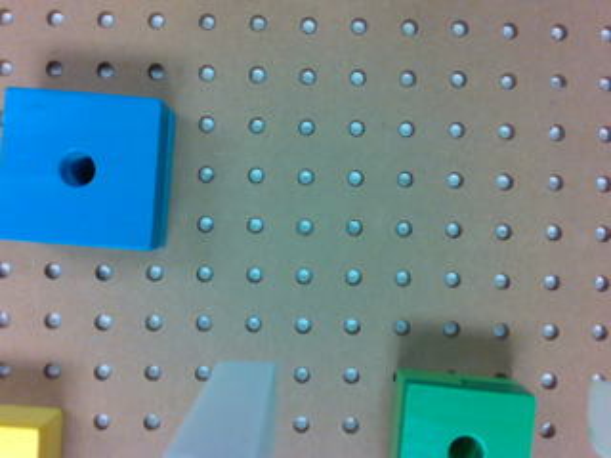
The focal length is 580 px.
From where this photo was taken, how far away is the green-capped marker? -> This photo doesn't show any green-capped marker.
How far is the spot at (413, 329) from the yellow block at (29, 432)? -> Roughly 190 mm.
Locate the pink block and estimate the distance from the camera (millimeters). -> I can't spot any pink block.
what is distance of the spot at (375, 71) to the camera -> Looks like 298 mm.
